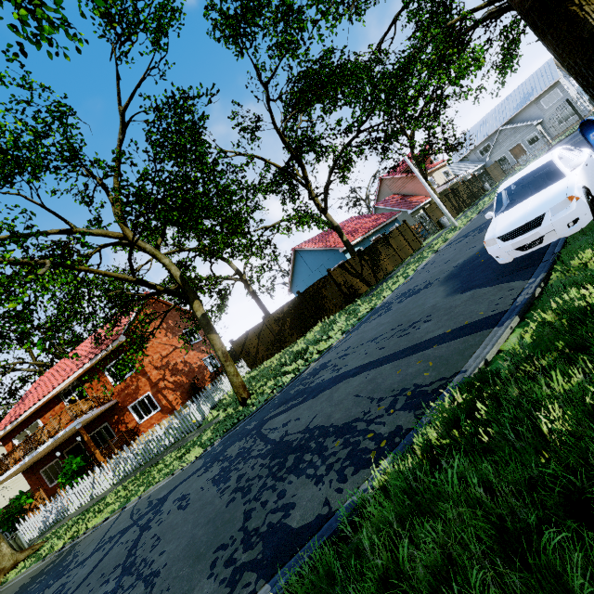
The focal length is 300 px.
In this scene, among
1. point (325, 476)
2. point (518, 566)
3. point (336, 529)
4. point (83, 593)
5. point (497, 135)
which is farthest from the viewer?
point (497, 135)

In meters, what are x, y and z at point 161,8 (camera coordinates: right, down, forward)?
(-4.84, -10.32, 10.64)

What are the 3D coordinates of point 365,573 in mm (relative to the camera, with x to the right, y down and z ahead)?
(467, 1890, 2033)

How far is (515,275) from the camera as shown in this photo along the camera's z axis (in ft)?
18.5

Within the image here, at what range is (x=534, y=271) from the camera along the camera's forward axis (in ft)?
17.3

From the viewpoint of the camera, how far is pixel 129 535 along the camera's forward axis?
6.37 metres

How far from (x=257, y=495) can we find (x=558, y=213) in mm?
6721

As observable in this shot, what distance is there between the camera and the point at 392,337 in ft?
23.2

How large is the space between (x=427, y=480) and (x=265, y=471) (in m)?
3.22

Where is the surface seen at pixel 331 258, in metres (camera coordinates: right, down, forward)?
(3.26, -3.60, 27.80)

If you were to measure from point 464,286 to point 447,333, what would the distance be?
8.20 ft

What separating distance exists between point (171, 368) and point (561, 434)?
75.8 feet

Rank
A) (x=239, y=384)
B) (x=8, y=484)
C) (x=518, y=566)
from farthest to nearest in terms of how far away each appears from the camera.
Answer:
(x=8, y=484)
(x=239, y=384)
(x=518, y=566)

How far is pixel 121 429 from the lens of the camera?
20.0m

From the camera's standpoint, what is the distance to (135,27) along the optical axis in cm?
1068

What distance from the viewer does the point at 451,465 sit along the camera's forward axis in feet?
8.38

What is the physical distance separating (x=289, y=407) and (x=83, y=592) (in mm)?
4775

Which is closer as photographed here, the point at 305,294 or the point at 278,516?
the point at 278,516

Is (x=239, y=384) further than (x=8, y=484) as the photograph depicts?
No

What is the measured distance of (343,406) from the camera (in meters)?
5.18

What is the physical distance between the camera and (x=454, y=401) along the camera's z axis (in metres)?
3.20

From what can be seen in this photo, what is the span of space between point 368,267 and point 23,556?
21.4 m

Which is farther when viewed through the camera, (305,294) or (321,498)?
(305,294)
